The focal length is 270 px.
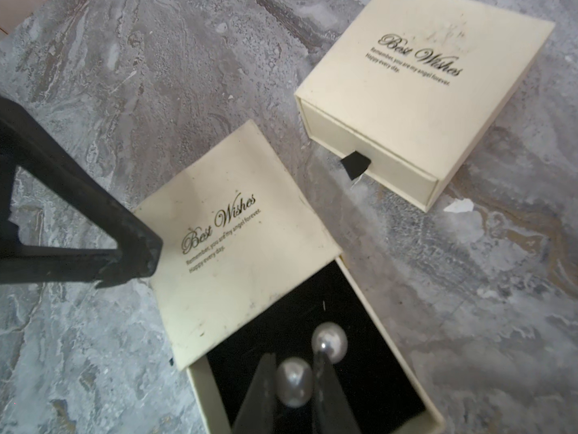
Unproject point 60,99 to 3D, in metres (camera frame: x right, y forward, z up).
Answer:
(-0.211, 0.256, 0.101)

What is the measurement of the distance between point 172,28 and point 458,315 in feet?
0.956

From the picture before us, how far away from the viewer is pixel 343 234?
14.1 centimetres

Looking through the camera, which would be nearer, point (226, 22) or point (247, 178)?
point (247, 178)

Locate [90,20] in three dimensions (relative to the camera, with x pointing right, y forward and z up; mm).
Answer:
(-205, 286, 190)

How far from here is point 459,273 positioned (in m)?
0.121

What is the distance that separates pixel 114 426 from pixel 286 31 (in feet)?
0.828

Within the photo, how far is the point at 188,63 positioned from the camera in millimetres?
219

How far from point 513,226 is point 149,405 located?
7.70 inches

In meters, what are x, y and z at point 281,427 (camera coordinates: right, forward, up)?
(-0.002, 0.093, -0.067)

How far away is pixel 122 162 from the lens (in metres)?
0.206

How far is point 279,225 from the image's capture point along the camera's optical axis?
114 millimetres

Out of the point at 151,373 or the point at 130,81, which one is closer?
the point at 151,373

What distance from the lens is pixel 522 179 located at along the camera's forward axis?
0.408 ft

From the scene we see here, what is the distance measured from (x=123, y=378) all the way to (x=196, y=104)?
0.169 metres

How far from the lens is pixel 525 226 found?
0.119 metres

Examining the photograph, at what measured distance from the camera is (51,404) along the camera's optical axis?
160 millimetres

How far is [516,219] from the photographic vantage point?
0.120 meters

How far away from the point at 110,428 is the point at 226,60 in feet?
0.749

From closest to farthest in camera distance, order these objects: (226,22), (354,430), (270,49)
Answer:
(354,430) < (270,49) < (226,22)

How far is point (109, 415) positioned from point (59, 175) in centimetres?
12.5

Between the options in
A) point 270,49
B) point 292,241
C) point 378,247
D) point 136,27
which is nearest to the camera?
point 292,241

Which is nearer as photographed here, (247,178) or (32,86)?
(247,178)
